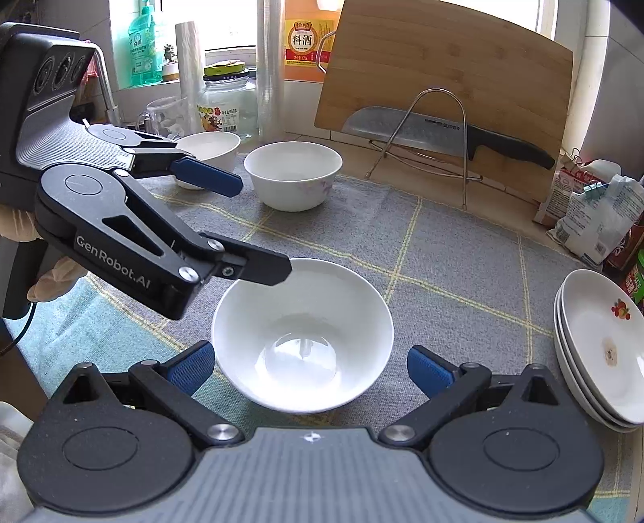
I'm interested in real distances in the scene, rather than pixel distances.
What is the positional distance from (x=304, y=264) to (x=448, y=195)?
0.300 metres

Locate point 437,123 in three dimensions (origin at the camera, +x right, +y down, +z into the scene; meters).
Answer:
(0.164, -0.195, 0.325)

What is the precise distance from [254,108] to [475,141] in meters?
0.367

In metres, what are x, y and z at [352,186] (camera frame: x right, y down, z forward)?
(0.055, -0.115, 0.379)

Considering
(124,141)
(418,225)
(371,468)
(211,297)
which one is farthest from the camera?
(418,225)

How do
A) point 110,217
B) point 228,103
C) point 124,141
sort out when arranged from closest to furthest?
point 110,217
point 124,141
point 228,103

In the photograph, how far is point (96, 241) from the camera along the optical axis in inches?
3.28

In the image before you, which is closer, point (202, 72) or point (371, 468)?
point (371, 468)

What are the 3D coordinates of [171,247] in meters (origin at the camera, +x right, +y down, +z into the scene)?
(-0.056, -0.011, 0.112)

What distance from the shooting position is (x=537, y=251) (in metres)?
0.309

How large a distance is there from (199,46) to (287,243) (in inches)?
17.68

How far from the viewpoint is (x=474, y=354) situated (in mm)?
212

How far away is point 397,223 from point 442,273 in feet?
0.280

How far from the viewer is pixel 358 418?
0.181 m

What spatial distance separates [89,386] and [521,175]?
0.451m

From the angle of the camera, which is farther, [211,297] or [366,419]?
[211,297]

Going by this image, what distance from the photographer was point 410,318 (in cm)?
23.9

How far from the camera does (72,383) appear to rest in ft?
0.201

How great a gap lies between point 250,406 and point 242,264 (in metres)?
0.104

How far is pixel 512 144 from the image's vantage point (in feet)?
0.943

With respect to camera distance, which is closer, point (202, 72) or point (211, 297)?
point (211, 297)

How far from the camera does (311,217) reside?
33.2 cm

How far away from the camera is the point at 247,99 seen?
1.453 feet
